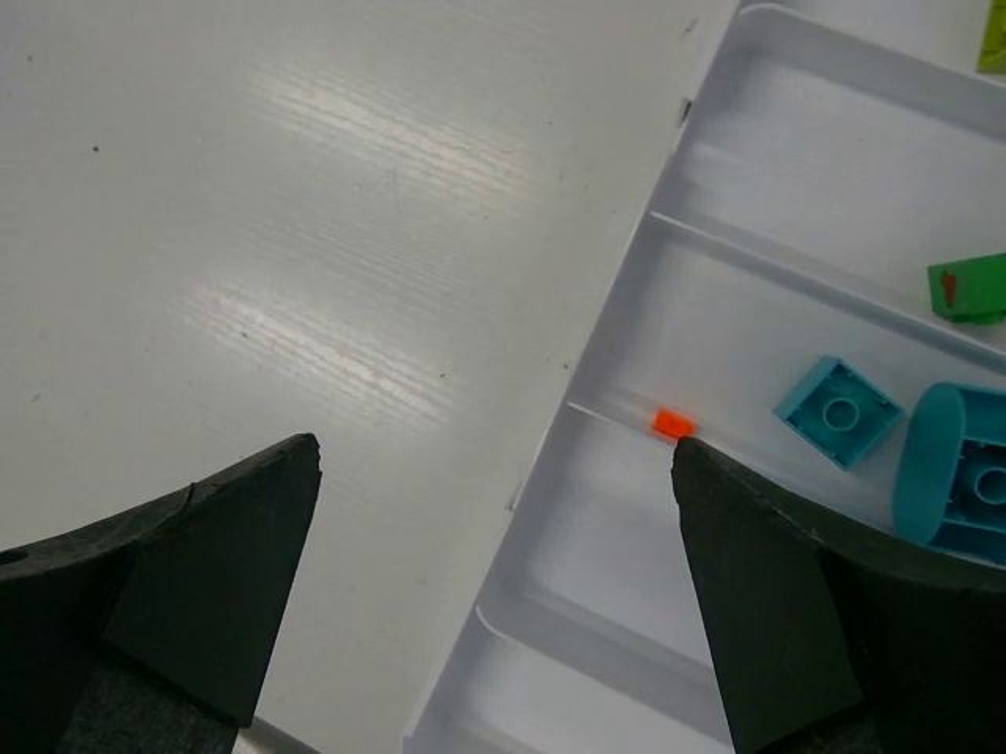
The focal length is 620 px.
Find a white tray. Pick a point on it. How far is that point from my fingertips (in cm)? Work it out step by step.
Where the fingertips would meet: pixel (493, 450), depth ≈ 14.9 cm
White tray: pixel (837, 165), depth ≈ 24.6 cm
Forward = object depth - fingertip depth = 24.6 - 14.9 = 9.7 cm
Right of the fingertips ≈ 13.5 cm
Down from the fingertips ≈ -10.2 cm
Straight-line distance = √(forward² + right² + down²) = √(9.7² + 13.5² + (-10.2)²) = 19.5 cm
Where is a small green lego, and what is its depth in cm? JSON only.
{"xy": [969, 286], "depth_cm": 21.6}
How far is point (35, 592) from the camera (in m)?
0.063
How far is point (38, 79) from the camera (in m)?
0.318
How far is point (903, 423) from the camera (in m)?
0.250
